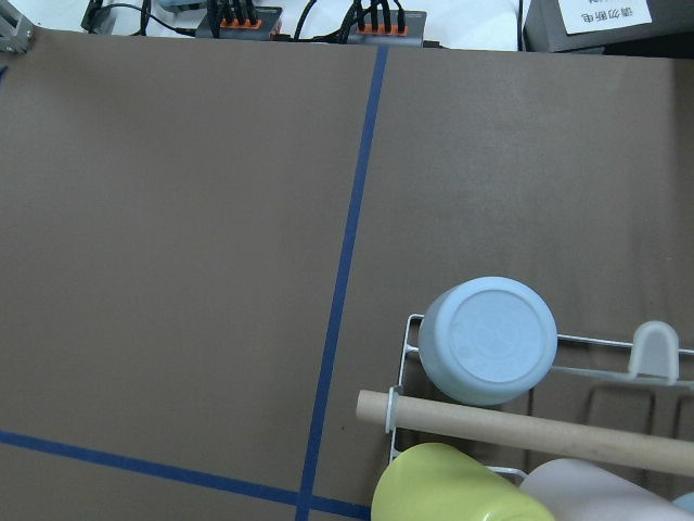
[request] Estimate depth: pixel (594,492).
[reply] Approximately 24.7 cm.
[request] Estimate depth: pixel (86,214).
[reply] Approximately 47.2 cm.
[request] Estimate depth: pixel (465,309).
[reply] Approximately 24.3 cm.
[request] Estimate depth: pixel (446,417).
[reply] Approximately 21.9 cm.
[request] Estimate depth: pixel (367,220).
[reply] Approximately 43.1 cm.
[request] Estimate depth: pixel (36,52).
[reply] Approximately 52.6 cm.
